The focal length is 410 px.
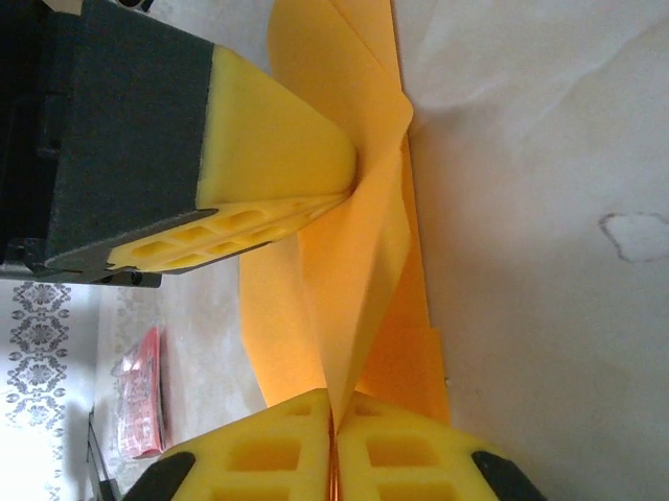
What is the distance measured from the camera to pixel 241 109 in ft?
0.278

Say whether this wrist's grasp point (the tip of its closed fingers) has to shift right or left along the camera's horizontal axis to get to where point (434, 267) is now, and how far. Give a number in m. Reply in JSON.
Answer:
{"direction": "right", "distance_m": 0.021}

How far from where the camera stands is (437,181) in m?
0.088

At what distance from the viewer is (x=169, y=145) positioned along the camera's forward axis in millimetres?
82

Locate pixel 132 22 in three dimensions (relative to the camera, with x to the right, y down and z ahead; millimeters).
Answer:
(-43, -49, 86)

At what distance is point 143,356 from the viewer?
0.286 meters

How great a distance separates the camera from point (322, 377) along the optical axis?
0.381 ft

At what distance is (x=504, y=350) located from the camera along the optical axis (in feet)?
0.242

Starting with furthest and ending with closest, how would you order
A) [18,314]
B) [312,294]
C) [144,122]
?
[18,314]
[312,294]
[144,122]

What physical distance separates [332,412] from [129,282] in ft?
0.311

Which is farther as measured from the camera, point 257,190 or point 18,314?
point 18,314

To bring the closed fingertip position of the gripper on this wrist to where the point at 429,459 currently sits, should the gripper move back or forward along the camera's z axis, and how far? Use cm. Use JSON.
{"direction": "back", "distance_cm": 2.6}

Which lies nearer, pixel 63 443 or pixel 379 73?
pixel 379 73

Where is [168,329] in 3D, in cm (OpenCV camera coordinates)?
(-10.8, 4.8, 26.6)

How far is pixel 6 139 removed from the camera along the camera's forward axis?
9.0 cm

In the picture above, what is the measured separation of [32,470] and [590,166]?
0.782 meters

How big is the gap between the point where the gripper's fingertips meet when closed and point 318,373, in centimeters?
2.5

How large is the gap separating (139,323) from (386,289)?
315 mm

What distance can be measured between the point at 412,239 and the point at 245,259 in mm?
94

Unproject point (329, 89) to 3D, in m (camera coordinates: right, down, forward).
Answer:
(-0.001, -0.048, 0.118)

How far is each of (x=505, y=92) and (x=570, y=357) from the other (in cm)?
4.8

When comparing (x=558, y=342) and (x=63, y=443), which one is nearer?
(x=558, y=342)

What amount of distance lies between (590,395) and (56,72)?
123 millimetres

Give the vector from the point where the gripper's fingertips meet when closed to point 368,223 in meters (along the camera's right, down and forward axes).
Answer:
(0.007, -0.043, 0.004)

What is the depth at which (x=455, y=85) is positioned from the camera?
86mm

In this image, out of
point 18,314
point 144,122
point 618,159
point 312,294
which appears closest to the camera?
point 618,159

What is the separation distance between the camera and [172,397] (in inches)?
9.87
